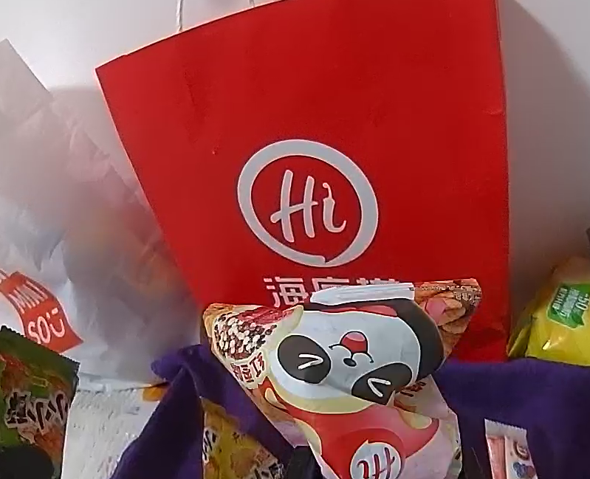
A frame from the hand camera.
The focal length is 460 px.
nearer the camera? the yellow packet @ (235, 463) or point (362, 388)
point (362, 388)
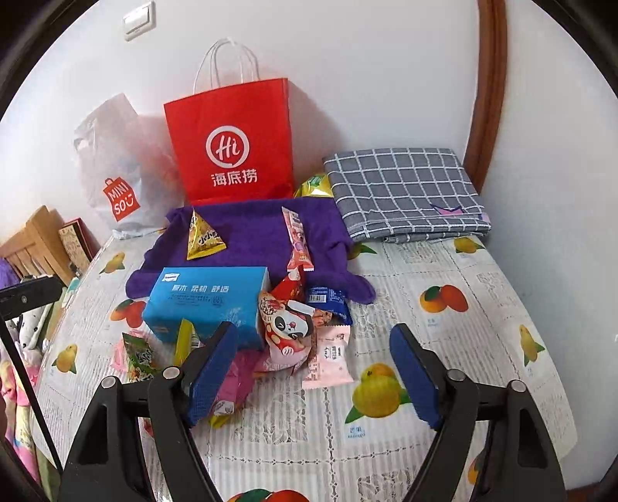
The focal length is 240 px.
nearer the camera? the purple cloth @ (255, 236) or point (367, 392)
point (367, 392)
